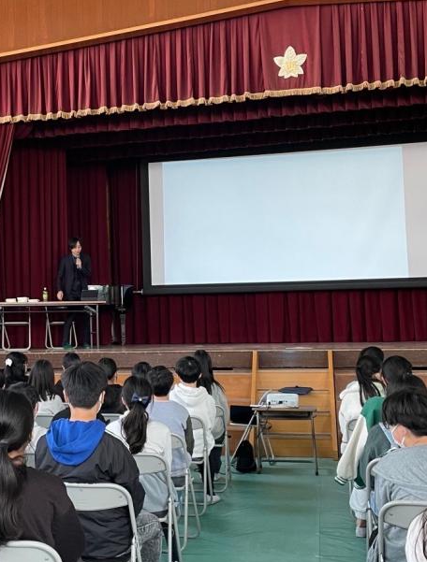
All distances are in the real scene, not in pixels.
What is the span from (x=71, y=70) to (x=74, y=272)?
2.50 metres

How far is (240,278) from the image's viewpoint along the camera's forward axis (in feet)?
29.0

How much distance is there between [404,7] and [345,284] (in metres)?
3.45

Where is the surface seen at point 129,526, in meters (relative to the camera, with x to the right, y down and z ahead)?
(-0.30, 0.88, 2.44)

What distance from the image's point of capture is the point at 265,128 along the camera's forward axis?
26.9 ft

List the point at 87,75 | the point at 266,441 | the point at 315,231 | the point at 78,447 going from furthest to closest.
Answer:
1. the point at 315,231
2. the point at 87,75
3. the point at 266,441
4. the point at 78,447

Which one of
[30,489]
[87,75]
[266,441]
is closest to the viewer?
[30,489]

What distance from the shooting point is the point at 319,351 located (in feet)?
21.0

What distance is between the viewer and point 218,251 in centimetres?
889

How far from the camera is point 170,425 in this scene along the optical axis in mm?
3417

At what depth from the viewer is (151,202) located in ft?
30.4

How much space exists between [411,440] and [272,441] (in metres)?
3.65

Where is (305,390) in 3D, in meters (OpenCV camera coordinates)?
(0.79, 0.93, 5.85)

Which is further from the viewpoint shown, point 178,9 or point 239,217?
point 239,217

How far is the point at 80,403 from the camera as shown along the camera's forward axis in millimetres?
2506

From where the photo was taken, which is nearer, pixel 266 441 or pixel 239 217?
pixel 266 441

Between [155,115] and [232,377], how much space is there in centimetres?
309

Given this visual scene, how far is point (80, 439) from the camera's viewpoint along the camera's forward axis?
7.81ft

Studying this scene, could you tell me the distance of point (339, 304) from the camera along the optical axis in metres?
8.89

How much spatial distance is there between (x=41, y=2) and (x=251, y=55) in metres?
2.44

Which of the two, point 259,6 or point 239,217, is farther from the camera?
point 239,217

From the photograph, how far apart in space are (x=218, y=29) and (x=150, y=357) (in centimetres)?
333

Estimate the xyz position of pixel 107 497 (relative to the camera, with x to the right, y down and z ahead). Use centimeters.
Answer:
(-36, 73, 229)
